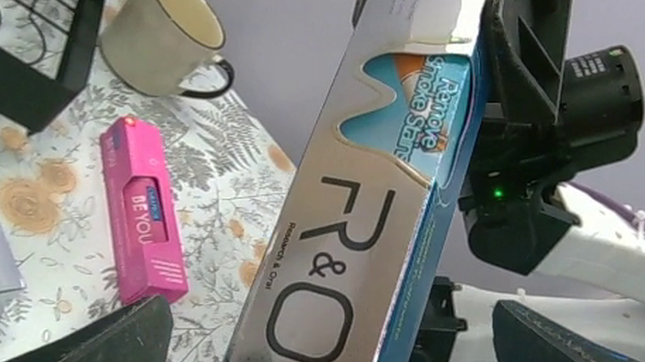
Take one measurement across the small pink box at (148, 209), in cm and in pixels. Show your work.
Real size ≈ 4.8 cm
Endpoints: (110, 215), (172, 206)
Size in the image = √((172 - 110)² + (215 - 206)²) = 63 px
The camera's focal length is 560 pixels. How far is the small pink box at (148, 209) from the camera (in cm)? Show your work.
Depth = focal length · real size / size in the image = 560 · 4.8 / 63 = 42.7 cm
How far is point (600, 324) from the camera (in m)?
0.479
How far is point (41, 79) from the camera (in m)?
0.354
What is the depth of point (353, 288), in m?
0.166
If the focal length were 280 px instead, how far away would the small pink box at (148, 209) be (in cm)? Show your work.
Depth = focal length · real size / size in the image = 280 · 4.8 / 63 = 21.3 cm
